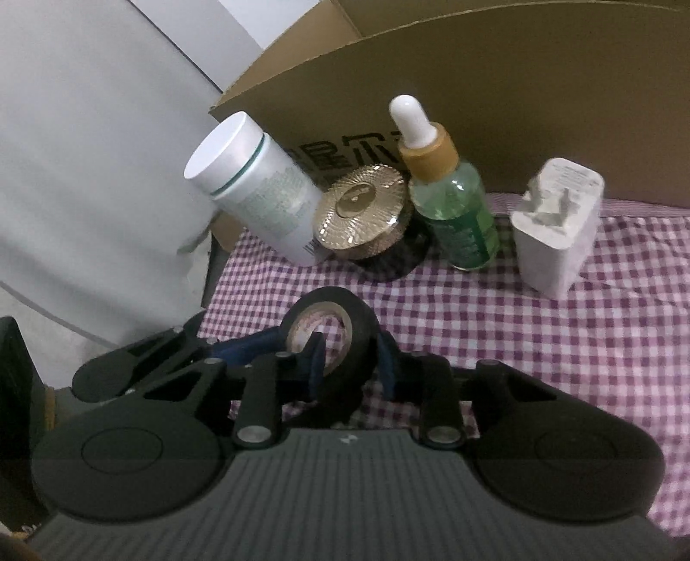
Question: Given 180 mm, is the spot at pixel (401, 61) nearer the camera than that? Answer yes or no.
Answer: yes

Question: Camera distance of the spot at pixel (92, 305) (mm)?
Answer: roughly 746 mm

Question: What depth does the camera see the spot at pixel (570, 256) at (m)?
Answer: roughly 0.100 m

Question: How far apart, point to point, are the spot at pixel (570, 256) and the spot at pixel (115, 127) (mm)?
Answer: roughly 1176 mm

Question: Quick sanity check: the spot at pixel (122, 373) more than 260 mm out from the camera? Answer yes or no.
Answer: no

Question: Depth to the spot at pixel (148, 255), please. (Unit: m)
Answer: roughly 0.924 m

